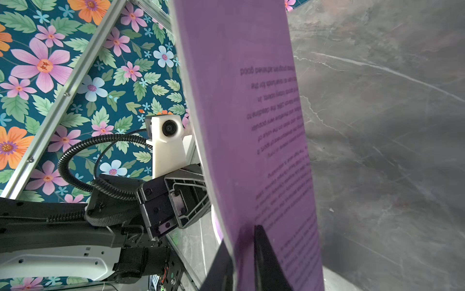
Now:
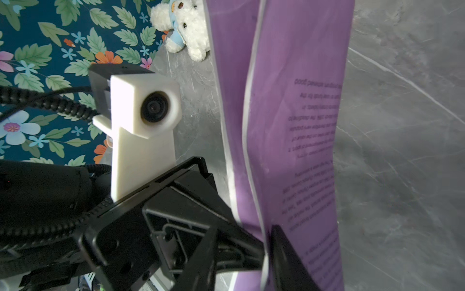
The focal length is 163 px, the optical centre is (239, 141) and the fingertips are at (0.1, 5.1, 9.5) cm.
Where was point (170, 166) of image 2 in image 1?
[183, 164]
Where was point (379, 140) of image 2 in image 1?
[362, 128]
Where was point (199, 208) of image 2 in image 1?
[189, 173]
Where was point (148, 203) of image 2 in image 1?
[167, 175]
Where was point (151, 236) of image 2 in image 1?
[169, 195]
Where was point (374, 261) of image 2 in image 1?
[369, 244]
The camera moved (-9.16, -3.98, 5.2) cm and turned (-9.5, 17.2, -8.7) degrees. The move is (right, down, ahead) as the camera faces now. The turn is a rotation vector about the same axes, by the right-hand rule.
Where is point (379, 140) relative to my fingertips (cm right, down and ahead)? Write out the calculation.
In image 1: (362, 128)
Lens distortion: small
Without the rotation = (362, 128) rotated by (9.5, -17.2, 8.7) degrees = (302, 117)
Parallax in x = 302 - 379 = -77 px
Pixels from centre = 302 - 239 = 63 px
Depth = (focal length * move right - pixels from centre * move ahead) / parallax = (163 * (-9.16) - 63 * 5.2) / (-77) = (-1493.08 - 327.6) / (-77) = -1820.68 / (-77) = 23.6 cm
Right of the camera = (x - centre x) * depth / focal length = (379 - 239) * 23.6 / 163 = 20.3 cm
Down from the camera = (y - centre y) * depth / focal length = (140 - 141) * 23.6 / 163 = -0.1 cm
From the fingertips = (right, down, depth) - fingertips = (20.3, -0.1, 23.6) - (0.1, 5.1, 9.5) = (20.2, -5.2, 14.1) cm
If I closed now, would that point be between the fingertips? no
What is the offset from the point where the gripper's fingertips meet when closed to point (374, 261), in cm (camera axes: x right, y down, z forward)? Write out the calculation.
In image 1: (369, 244)
Lens distortion: small
Without the rotation = (369, 244) rotated by (9.5, -17.2, 8.7) degrees = (285, 209)
Parallax in x = 285 - 374 = -89 px
Pixels from centre = 285 - 239 = 46 px
Depth = (focal length * move right - pixels from centre * move ahead) / parallax = (163 * (-9.16) - 46 * 5.2) / (-89) = (-1493.08 - 239.2) / (-89) = -1732.28 / (-89) = 19.5 cm
Right of the camera: about 16.2 cm
Down from the camera: about 13.5 cm
From the fingertips = (right, down, depth) - fingertips = (16.2, 13.5, 19.5) - (0.1, 5.1, 9.5) = (16.1, 8.4, 10.0) cm
If I closed now, would that point be between the fingertips? no
